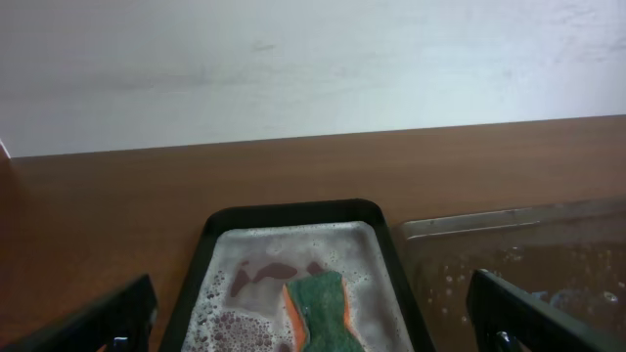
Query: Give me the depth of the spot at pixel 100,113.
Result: The spot at pixel 100,113 sits about 59.0 centimetres away.
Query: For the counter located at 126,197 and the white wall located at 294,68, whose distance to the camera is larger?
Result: The white wall, by depth.
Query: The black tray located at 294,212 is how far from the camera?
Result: Estimated at 36.4 centimetres.
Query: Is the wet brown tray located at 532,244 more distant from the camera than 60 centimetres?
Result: No
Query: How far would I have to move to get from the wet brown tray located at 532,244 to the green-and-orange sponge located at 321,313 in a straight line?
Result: Close to 24.7 centimetres.
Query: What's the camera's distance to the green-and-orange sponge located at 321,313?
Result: 24.7 centimetres from the camera.
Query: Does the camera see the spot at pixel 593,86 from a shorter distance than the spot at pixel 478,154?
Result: No
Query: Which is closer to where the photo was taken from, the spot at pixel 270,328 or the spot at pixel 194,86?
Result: The spot at pixel 270,328 is closer to the camera.
